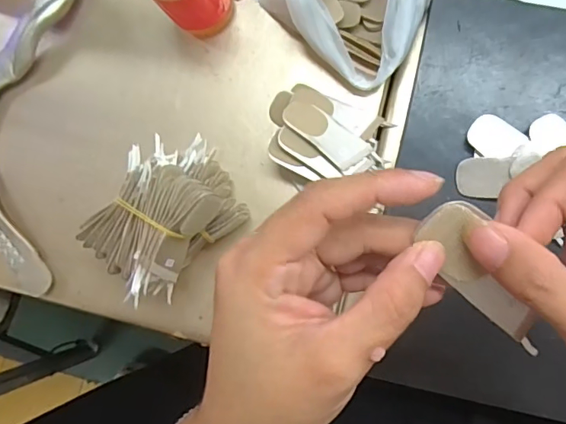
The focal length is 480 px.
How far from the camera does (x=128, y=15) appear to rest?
43.5 cm

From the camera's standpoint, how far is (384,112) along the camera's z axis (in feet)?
1.283

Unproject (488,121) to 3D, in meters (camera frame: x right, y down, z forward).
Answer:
(0.153, -0.067, 0.336)

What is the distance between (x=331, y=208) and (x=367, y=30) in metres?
0.263

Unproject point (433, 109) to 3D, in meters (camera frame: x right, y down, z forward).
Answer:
(0.116, -0.079, 0.355)

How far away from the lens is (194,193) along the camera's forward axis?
0.341 metres

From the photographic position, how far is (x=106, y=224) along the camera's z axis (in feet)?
1.189

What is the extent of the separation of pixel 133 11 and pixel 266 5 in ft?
0.383

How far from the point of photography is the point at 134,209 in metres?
0.353

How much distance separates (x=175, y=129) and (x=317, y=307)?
0.912 feet

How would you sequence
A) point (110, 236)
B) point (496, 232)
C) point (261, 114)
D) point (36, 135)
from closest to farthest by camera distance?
point (496, 232) → point (110, 236) → point (261, 114) → point (36, 135)

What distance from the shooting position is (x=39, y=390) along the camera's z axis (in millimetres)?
1307

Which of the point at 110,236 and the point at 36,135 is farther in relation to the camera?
the point at 36,135

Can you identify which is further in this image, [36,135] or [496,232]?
[36,135]

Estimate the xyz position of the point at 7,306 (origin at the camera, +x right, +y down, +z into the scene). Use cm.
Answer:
(-54.7, 18.9, 112.8)

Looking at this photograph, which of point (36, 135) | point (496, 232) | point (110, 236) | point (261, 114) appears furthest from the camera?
point (36, 135)

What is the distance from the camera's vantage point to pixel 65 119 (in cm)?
44.9

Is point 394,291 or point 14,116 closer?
point 394,291

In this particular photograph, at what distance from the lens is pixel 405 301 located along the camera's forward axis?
6.51 inches

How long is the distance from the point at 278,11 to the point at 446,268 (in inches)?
11.56

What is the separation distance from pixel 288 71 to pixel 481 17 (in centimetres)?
16.1

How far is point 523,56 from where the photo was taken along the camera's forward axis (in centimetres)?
33.9

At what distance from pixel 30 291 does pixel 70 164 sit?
0.352 feet
